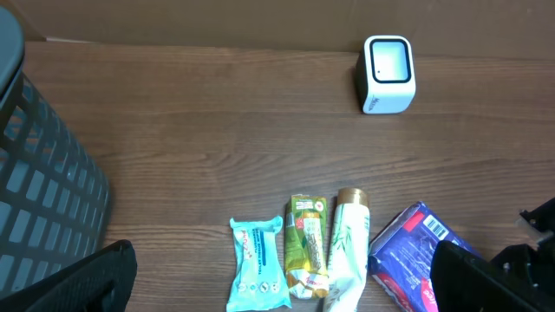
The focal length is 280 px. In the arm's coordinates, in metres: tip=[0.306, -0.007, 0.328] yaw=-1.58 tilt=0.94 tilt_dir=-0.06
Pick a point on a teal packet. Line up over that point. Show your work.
Teal packet: at (258, 294)
Where the gripper would land: (258, 290)
Offset right in the image ~ 0.000 m
Offset up in the image ~ -0.004 m
Image right, in the arm's axes = (cos(yaw), sin(yaw)) = (cos(-1.58), sin(-1.58)) = (-0.009, -1.000)
Image up, in the arm's axes = (-sin(yaw), cos(yaw)) = (1.000, -0.009)
Move = offset right * image right + offset up * image up = 0.000 * (-0.009, -1.000) + (-0.004) * (1.000, -0.009) = (-0.004, 0.000) m
New position = tip + move = (0.306, -0.007) + (-0.004, 0.000) = (0.302, -0.007) m
Length of the move = sqrt((-0.004)**2 + 0.000**2) = 0.004 m
Lined up to begin with (within 0.02 m)? 0.004 < 0.02, so yes
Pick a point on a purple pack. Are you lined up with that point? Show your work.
Purple pack: at (403, 245)
Where the gripper would land: (258, 290)
Offset right in the image ~ 0.191 m
Offset up in the image ~ 0.057 m
Image right, in the arm's axes = (cos(yaw), sin(yaw)) = (cos(-1.58), sin(-1.58)) = (-0.009, -1.000)
Image up, in the arm's axes = (-sin(yaw), cos(yaw)) = (1.000, -0.009)
Move = offset right * image right + offset up * image up = 0.191 * (-0.009, -1.000) + 0.057 * (1.000, -0.009) = (0.055, -0.192) m
New position = tip + move = (0.306, -0.007) + (0.055, -0.192) = (0.361, -0.199) m
Length of the move = sqrt(0.055**2 + (-0.192)**2) = 0.200 m
Lined up (within 0.02 m)? 0.200 >= 0.02, so no
